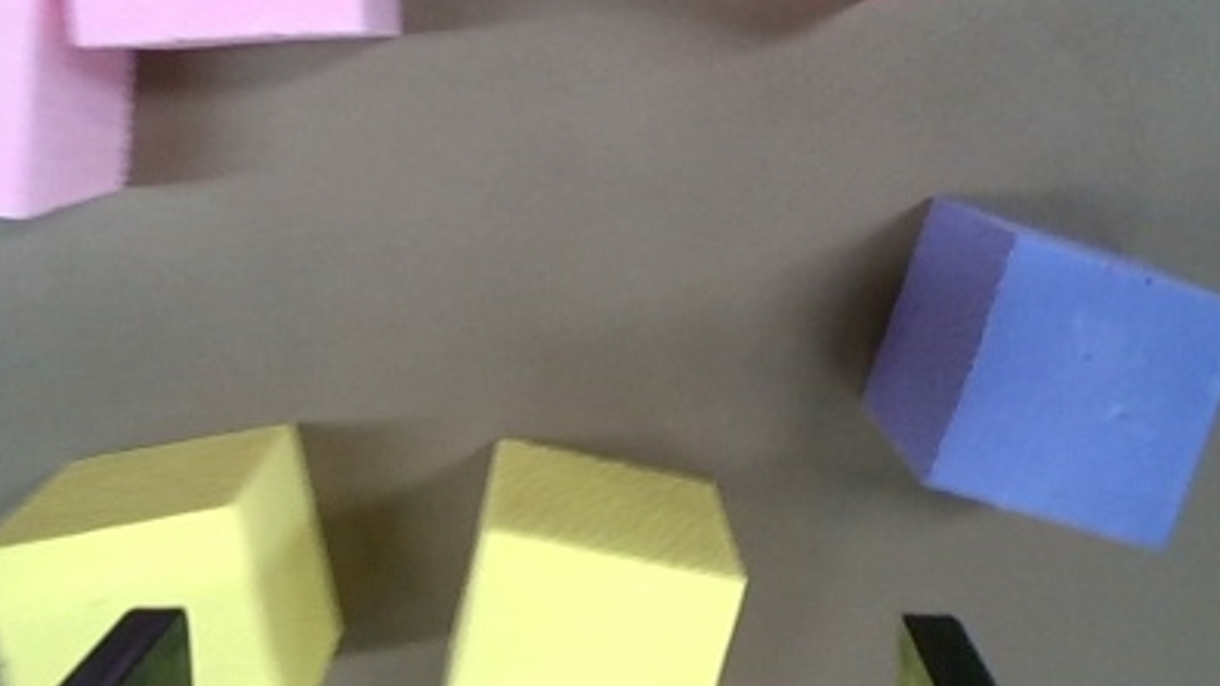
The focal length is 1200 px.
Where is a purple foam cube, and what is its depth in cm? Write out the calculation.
Pixel: (1051, 378)
Endpoints: (892, 324), (1205, 437)
Size in the image = √((1205 − 892)² + (437 − 324)²) = 333 px
True size ≈ 7.8 cm
Distance from the camera = focal length × true size / size in the image = 1200 × 7.8 / 333 = 28.1 cm
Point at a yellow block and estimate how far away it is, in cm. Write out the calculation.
Pixel: (603, 588)
Endpoints: (460, 605), (724, 657)
Size in the image = √((724 − 460)² + (657 − 605)²) = 269 px
True size ≈ 6.2 cm
Distance from the camera = focal length × true size / size in the image = 1200 × 6.2 / 269 = 27.7 cm
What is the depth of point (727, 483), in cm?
33.3
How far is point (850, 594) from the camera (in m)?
0.340
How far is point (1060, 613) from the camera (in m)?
0.343
